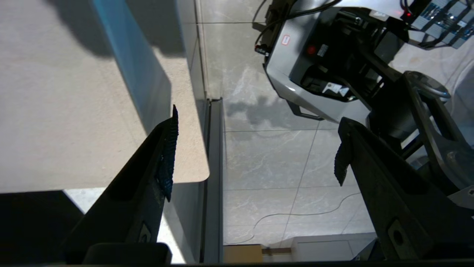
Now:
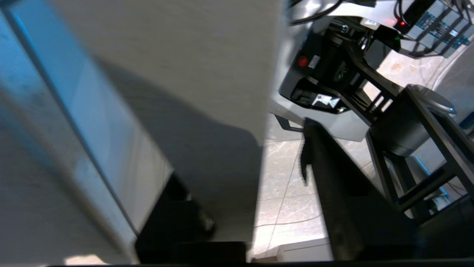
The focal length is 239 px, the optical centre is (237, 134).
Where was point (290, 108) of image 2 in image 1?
[300, 94]
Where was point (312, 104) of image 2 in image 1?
[322, 91]
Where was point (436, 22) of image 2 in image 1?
[442, 12]
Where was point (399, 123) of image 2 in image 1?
[395, 106]
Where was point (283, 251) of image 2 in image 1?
[297, 243]
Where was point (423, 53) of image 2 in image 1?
[433, 44]
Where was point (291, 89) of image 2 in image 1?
[301, 76]
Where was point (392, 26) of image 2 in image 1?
[400, 18]
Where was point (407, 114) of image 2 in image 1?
[401, 97]
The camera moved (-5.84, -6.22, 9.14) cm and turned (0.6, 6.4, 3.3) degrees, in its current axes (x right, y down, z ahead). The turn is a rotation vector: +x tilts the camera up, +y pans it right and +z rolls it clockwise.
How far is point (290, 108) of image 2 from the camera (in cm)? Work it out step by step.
Same point in image 1: (300, 94)
Lens distortion: small
Corrected for the turn = (300, 94) rotated by (-0.6, -6.4, -3.3) degrees = (270, 95)
Disparity in x = 270 - 290 = -20 px
Pixels from centre = 270 - 237 = 33 px
Depth = (focal length × move right - pixels from centre × move ahead) / disparity = (239 × (-5.84) - 33 × 9.14) / (-20) = (-1395.76 - 301.62) / (-20) = -1697.38 / (-20) = 84.9 cm
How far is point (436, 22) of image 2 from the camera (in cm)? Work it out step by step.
Same point in image 1: (442, 12)
Lens distortion: small
Corrected for the turn = (442, 12) rotated by (-0.6, -6.4, -3.3) degrees = (392, 15)
Disparity in x = 392 - 436 = -44 px
Pixels from centre = 392 - 237 = 155 px
Depth = (focal length × move right - pixels from centre × move ahead) / disparity = (239 × (-5.84) - 155 × 9.14) / (-44) = (-1395.76 - 1416.7) / (-44) = -2812.46 / (-44) = 63.9 cm
